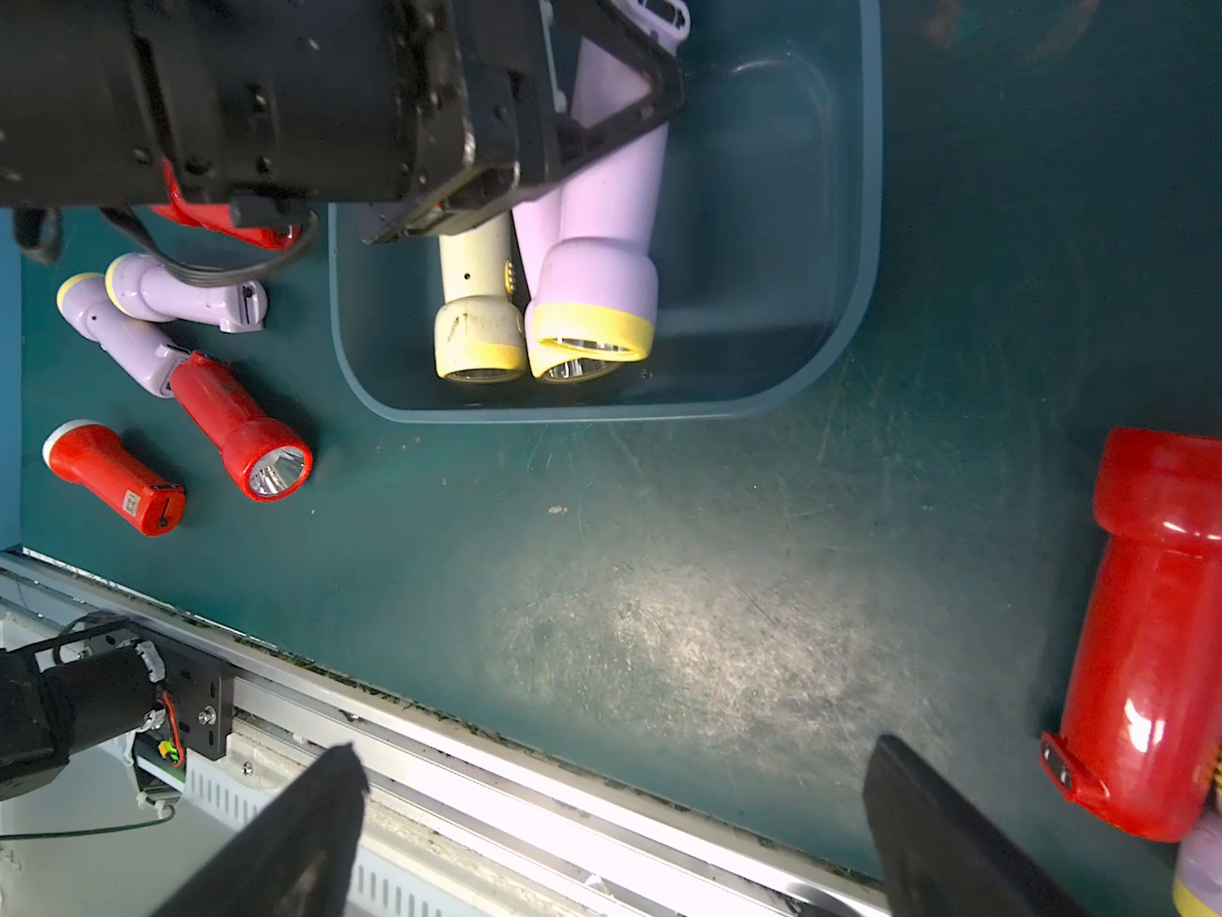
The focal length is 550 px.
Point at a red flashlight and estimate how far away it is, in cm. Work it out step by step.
Location: (1203, 506)
Edge pixels: (1131, 832), (1215, 440)
Size in the image = sqrt((1215 - 1131)^2 + (832 - 440)^2) = 401 px
Actual size ≈ 11.5 cm
Distance from the camera = focal length * actual size / size in the image = 550 * 11.5 / 401 = 15.8 cm
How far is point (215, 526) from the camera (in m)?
0.429
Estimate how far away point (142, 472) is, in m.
0.437
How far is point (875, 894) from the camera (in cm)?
24.1
